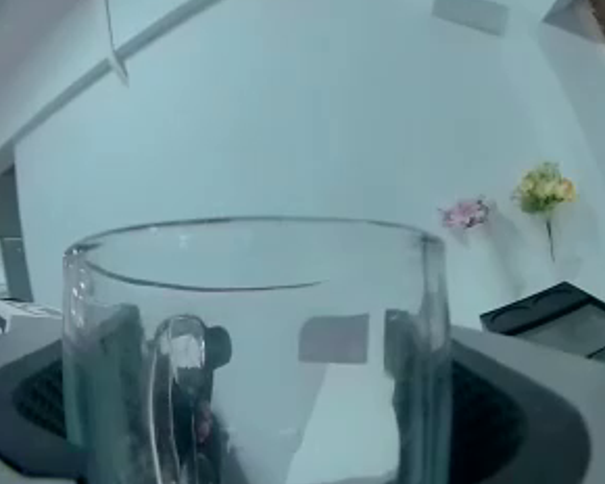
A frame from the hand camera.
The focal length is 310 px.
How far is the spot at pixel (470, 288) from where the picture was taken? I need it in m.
Around 0.898 metres.

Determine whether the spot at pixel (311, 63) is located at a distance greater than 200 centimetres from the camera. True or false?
False.

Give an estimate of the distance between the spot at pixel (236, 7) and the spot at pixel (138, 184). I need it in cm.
Around 82.5 centimetres.

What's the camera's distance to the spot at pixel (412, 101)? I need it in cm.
Around 87.7 centimetres.

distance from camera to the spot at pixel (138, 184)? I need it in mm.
Around 1161 millimetres.

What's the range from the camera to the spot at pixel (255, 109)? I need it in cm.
Around 100.2 centimetres.

